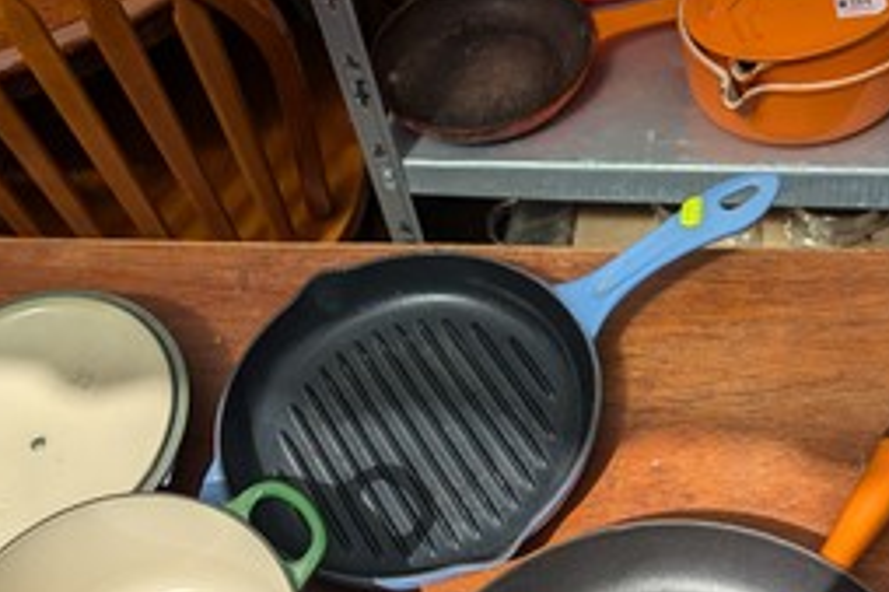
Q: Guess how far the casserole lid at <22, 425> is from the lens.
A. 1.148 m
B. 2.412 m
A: A. 1.148 m
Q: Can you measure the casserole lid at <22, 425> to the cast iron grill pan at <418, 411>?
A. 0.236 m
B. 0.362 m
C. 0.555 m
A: A. 0.236 m
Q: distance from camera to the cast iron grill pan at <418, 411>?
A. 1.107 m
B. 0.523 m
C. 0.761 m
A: A. 1.107 m
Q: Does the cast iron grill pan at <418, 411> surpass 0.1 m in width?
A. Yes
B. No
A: A. Yes
